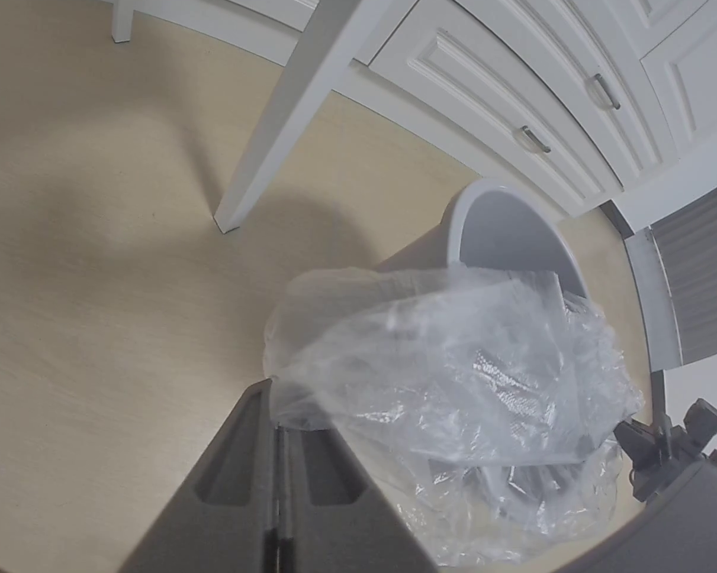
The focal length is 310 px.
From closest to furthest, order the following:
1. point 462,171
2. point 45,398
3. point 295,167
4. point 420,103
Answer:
point 45,398, point 295,167, point 420,103, point 462,171

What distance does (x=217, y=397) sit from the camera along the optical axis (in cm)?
28.3

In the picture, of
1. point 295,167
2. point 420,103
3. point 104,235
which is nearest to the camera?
point 104,235

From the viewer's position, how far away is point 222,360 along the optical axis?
293mm

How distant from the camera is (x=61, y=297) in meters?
0.205

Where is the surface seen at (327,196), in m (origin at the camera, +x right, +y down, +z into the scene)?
(-0.042, -0.131, 0.433)

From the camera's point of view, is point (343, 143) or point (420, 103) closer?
point (343, 143)

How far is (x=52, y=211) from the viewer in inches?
8.15

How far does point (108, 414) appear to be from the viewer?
21.5cm

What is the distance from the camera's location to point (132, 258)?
0.256 m

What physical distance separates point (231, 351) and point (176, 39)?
506mm

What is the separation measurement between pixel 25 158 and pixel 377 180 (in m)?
0.514

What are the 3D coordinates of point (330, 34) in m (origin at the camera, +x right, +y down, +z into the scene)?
(-0.008, -0.130, 0.128)

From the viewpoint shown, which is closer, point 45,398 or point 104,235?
point 45,398

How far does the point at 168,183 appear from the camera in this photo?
29.4 cm

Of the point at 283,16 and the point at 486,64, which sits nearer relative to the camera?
the point at 283,16

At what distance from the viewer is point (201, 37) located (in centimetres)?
36.9

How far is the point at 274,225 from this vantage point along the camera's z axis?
36.8cm

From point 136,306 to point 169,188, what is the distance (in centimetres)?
14.3

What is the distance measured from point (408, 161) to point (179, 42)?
0.480m

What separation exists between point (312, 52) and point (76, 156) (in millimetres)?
308

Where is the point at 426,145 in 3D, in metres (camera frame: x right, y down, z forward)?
(0.161, -0.301, 0.641)

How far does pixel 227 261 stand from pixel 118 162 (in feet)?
0.585
